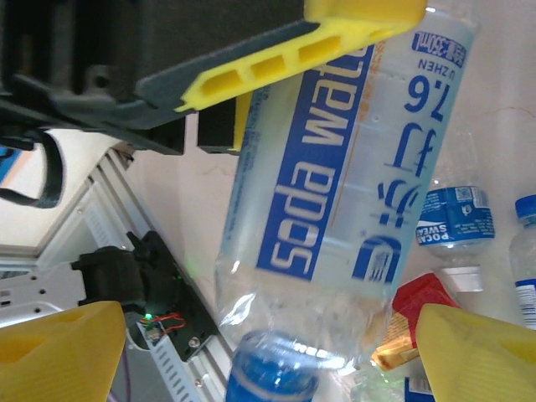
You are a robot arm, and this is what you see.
If the blue-labelled bottle at pixel <343, 140> were pushed toward the left edge of the photo, would it get horizontally farther from the blue cap at pixel <525, 205>?
yes
If the camera fired its flash, would the blue cap at pixel <525, 205> catch less of that light than the blue-labelled bottle at pixel <343, 140>?
yes
If the blue cap at pixel <525, 205> were packed so it is in the same image column as the blue-labelled bottle at pixel <343, 140>, would that mean pushing it right?
no
